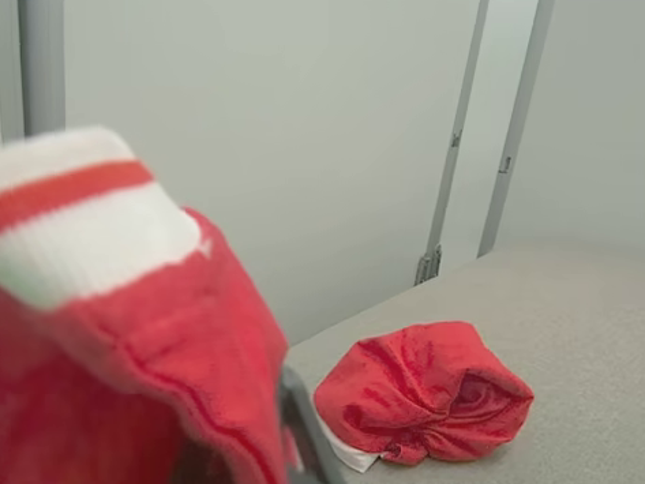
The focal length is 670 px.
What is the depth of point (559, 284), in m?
0.99
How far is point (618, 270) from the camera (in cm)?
109.9
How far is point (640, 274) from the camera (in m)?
1.09
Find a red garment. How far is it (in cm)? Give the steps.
Pixel: (420, 397)
Opposite edges: (418, 325), (428, 454)
Size in the image = √((428 - 418)² + (454 - 325)²) = 129 px
Real size ≈ 10.5 cm
Depth = focal length · real size / size in the image = 670 · 10.5 / 129 = 54.5 cm
